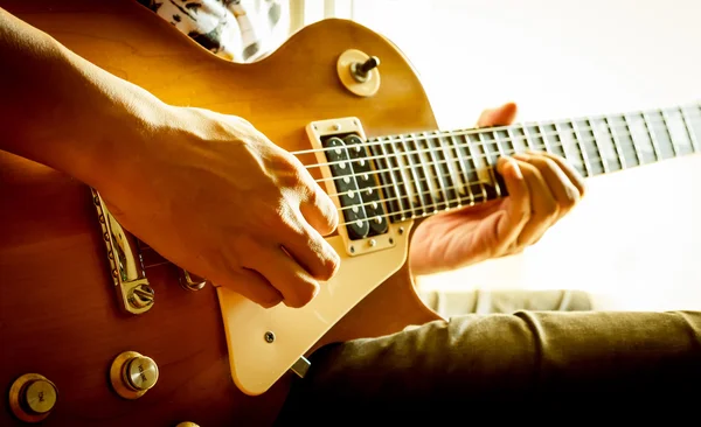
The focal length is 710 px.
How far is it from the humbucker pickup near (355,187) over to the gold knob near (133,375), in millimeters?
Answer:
Somewhere around 181mm.
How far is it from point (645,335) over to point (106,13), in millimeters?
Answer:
Somewhere around 371mm.
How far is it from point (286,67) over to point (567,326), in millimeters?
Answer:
Somewhere around 247mm.
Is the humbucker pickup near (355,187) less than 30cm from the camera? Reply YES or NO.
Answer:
NO
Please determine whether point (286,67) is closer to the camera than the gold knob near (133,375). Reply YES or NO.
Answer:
NO
